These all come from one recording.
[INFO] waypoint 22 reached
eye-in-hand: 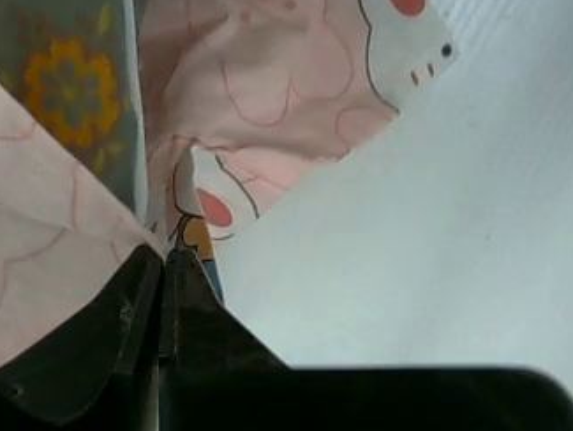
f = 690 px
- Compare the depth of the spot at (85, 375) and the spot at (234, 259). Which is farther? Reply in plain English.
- The spot at (234, 259) is the more distant one.
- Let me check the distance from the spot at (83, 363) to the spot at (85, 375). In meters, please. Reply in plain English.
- Approximately 0.005 m.
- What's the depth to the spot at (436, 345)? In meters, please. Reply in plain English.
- I'd estimate 0.307 m.
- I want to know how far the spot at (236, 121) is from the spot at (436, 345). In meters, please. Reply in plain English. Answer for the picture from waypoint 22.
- They're about 0.138 m apart.
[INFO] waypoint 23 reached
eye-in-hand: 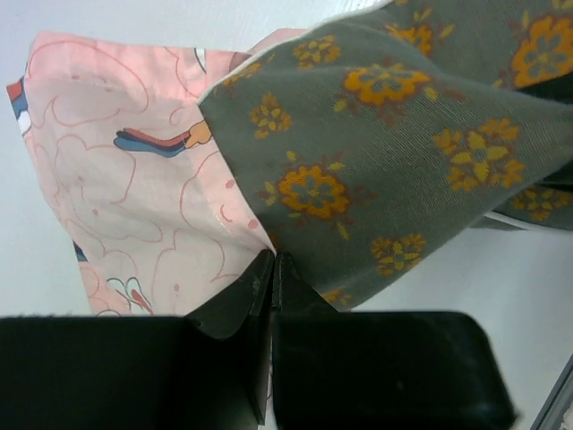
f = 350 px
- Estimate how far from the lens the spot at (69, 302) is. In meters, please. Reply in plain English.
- 0.384 m, roughly.
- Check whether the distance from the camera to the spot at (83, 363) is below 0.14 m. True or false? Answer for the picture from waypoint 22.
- true
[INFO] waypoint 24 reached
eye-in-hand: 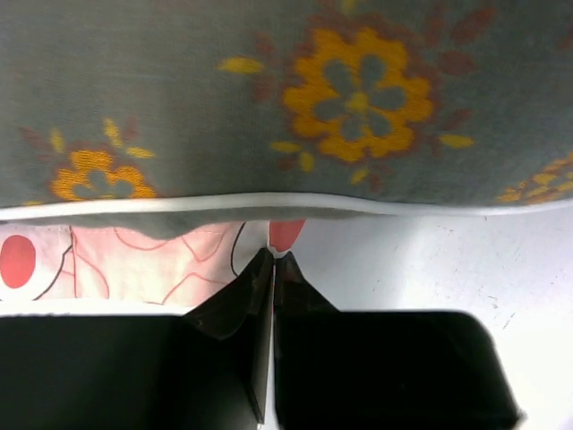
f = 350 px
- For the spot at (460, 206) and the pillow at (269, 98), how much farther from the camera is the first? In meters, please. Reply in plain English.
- It's 0.030 m farther away.
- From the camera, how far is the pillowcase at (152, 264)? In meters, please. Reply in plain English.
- Maybe 0.151 m.
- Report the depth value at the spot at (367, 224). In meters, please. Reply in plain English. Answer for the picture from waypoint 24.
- 0.140 m.
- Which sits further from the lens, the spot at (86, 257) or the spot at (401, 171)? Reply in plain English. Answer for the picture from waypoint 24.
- The spot at (86, 257), it's more distant.
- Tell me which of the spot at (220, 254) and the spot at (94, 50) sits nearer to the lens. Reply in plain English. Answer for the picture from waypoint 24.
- Closer: the spot at (94, 50)
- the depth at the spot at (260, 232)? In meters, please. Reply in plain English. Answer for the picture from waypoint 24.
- The depth is 0.145 m.
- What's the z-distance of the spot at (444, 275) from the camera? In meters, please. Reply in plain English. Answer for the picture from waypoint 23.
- Around 0.323 m.
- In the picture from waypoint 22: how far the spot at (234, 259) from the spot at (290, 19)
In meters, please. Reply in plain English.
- About 0.095 m, straight-line.
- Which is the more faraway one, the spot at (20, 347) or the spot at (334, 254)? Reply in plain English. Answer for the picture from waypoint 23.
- It would be the spot at (334, 254).
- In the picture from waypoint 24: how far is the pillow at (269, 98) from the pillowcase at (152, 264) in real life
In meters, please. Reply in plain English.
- About 0.099 m, straight-line.
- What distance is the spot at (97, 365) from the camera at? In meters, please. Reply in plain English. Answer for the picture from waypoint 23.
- Its depth is about 0.031 m.
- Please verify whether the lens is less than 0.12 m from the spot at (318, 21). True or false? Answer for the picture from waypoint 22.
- false
